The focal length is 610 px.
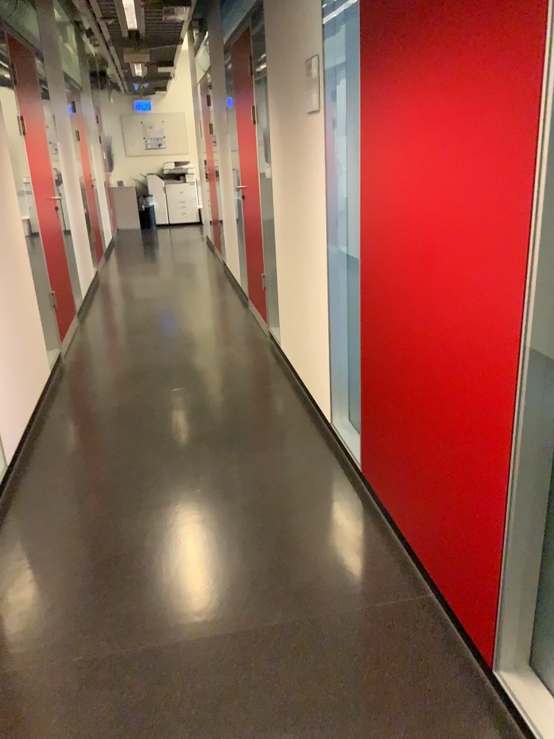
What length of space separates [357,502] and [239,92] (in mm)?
3238

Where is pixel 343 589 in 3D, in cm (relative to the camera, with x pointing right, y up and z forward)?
(22, -74, 201)

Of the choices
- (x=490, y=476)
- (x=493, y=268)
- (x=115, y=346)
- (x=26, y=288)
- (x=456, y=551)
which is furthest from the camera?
(x=115, y=346)

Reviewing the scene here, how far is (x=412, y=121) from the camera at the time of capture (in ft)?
5.48

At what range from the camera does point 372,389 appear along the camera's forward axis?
2297mm

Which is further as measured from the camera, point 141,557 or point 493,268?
point 141,557

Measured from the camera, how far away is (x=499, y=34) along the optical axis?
123 centimetres

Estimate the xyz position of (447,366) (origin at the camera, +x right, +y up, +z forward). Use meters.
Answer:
(0.46, -0.01, 1.65)

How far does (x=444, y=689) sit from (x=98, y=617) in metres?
1.06

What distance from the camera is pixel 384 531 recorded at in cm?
229

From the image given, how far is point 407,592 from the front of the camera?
78.1 inches

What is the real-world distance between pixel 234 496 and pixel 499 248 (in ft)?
5.36

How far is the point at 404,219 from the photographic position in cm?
182

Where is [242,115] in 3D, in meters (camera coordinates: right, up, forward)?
(-0.24, 1.79, 4.48)

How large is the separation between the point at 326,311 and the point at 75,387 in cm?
187

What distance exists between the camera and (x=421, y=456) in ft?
6.25

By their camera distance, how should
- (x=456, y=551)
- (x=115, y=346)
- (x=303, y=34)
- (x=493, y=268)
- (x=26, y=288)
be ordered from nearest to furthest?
(x=493, y=268), (x=456, y=551), (x=303, y=34), (x=26, y=288), (x=115, y=346)

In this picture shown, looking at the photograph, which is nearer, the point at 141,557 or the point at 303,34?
the point at 141,557

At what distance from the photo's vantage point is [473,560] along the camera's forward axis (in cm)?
161

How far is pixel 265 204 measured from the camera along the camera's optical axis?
13.9 feet

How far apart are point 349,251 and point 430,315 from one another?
2.97 feet

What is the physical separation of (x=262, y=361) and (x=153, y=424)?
112 cm

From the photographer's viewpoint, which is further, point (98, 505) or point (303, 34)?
point (303, 34)
